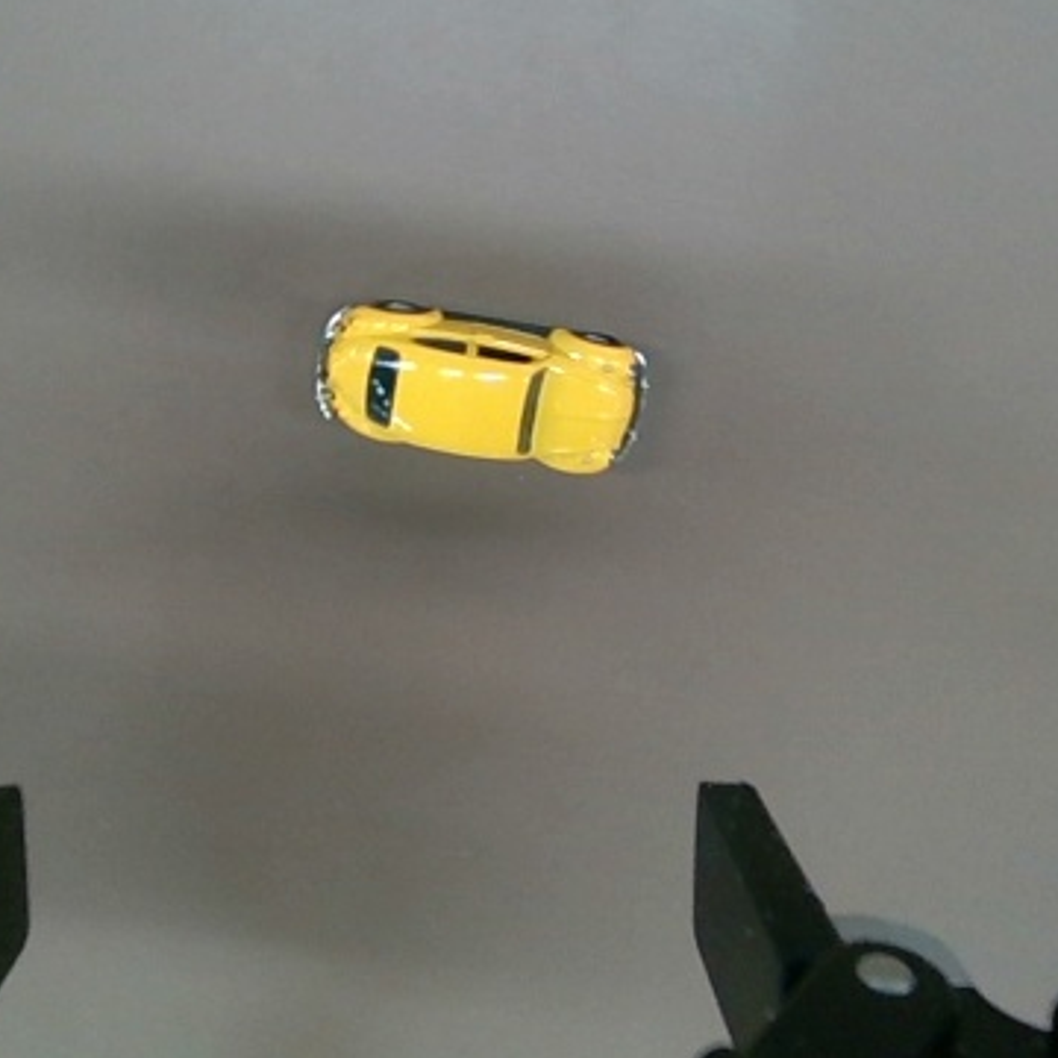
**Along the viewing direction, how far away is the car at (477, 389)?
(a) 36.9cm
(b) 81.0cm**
(a) 36.9cm

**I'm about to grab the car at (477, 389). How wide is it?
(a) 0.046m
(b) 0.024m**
(a) 0.046m

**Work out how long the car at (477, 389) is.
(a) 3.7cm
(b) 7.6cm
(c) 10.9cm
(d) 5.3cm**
(c) 10.9cm

